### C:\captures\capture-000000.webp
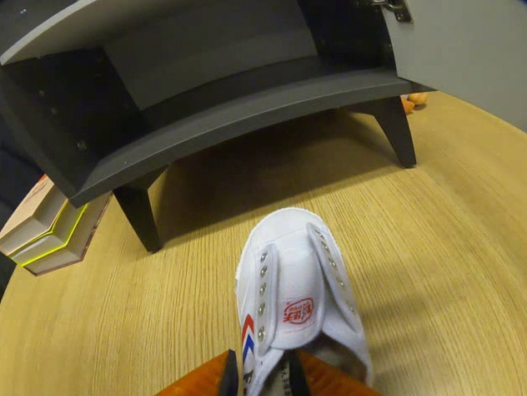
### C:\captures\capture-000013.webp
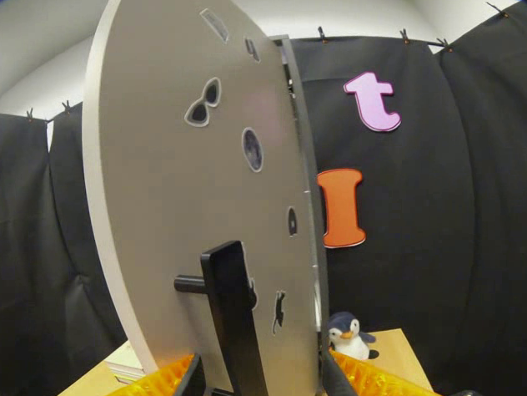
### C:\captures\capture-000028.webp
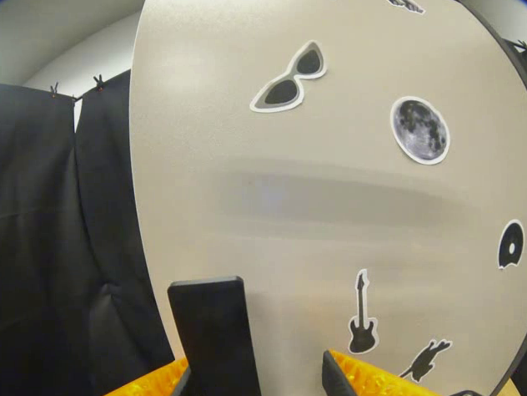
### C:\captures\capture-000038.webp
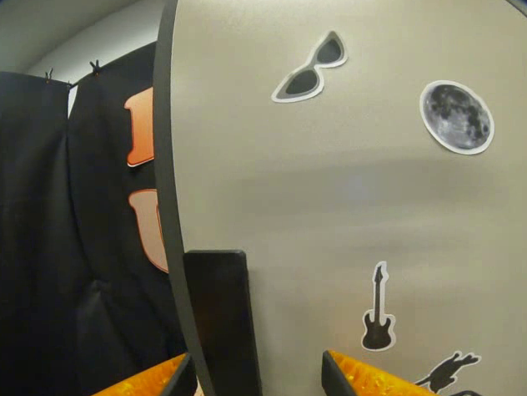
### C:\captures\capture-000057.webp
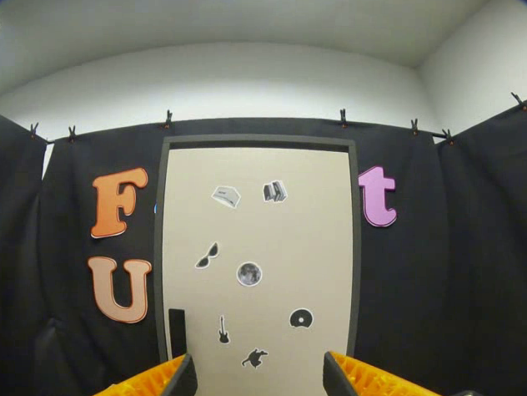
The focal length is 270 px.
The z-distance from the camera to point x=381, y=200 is 44.4 inches.
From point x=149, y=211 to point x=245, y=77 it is 51.8 inches.
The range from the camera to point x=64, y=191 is 42.6 inches.
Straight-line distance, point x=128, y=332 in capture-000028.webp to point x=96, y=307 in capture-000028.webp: 8.4 inches.
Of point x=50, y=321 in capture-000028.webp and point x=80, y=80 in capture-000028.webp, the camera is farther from point x=80, y=80 in capture-000028.webp.
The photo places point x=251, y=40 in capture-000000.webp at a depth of 15.3 inches.
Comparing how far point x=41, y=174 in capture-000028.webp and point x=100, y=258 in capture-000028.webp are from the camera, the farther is point x=100, y=258 in capture-000028.webp.
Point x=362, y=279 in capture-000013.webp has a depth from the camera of 36.1 inches.
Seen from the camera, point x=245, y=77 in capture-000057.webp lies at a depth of 70.4 inches.
